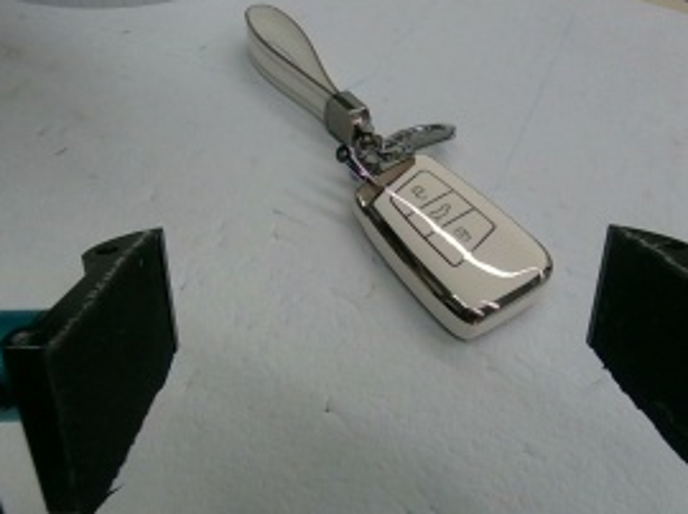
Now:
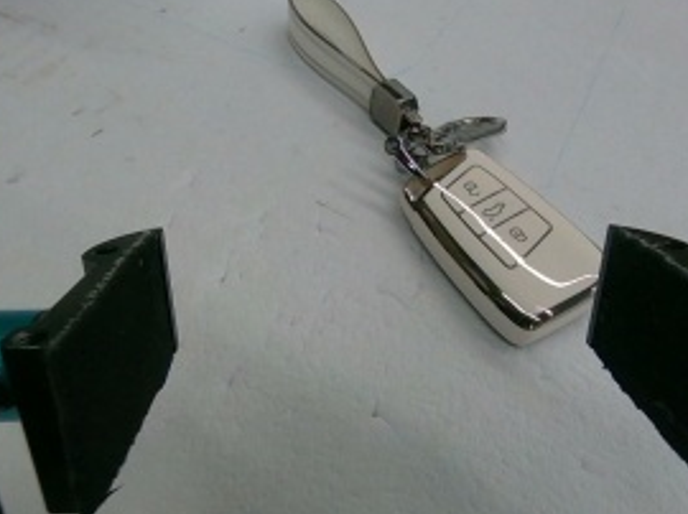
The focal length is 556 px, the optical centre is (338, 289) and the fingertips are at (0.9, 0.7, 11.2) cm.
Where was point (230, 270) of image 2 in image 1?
[190, 279]
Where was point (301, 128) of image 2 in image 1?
[259, 141]
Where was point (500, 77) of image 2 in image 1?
[451, 86]
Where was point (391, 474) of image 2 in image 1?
[342, 465]
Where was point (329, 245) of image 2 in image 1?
[285, 251]
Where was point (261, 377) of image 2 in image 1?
[218, 379]
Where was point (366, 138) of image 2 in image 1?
[322, 148]
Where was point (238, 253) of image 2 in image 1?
[197, 261]
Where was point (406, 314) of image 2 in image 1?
[358, 314]
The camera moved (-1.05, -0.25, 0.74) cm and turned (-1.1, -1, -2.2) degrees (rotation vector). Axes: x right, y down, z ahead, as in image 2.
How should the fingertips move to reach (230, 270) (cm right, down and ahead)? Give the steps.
Same point in image 1: (190, 279)
Lens distortion: small
With the camera's turn undone = (190, 279) rotated by (1.1, 1, 2.2) degrees = (201, 263)
Shift in x = 201 - 230 = -29 px
Pixels from centre = 201 - 338 = -137 px
Depth = (focal length * move right - pixels from centre * move ahead) / shift = (556 * (-1.05) - (-137) * 0.74) / (-29) = (-583.8 - (-101.38)) / (-29) = -482.42 / (-29) = 16.6 cm
Right of the camera = (x - centre x) * depth / focal length = (230 - 338) * 16.6 / 556 = -3.2 cm
Down from the camera = (y - centre y) * depth / focal length = (270 - 289) * 16.6 / 556 = -0.6 cm
From the fingertips = (right, down, depth) - fingertips = (-3.2, -0.6, 16.6) - (0.9, 0.7, 11.2) = (-4.1, -1.3, 5.4) cm
Between the fingers? no
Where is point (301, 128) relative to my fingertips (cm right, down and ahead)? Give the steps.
Same point in image 1: (259, 141)
Lens distortion: small
With the camera's turn undone = (259, 141) rotated by (1.1, 1, 2.2) degrees = (274, 127)
Shift in x = 274 - 301 = -27 px
Pixels from centre = 274 - 338 = -64 px
Depth = (focal length * move right - pixels from centre * move ahead) / shift = (556 * (-1.05) - (-64) * 0.74) / (-27) = (-583.8 - (-47.36)) / (-27) = -536.44 / (-27) = 19.9 cm
Right of the camera = (x - centre x) * depth / focal length = (301 - 338) * 19.9 / 556 = -1.3 cm
Down from the camera = (y - centre y) * depth / focal length = (128 - 289) * 19.9 / 556 = -5.8 cm
From the fingertips = (right, down, depth) - fingertips = (-1.3, -5.8, 19.9) - (0.9, 0.7, 11.2) = (-2.2, -6.5, 8.7) cm
Between the fingers? no
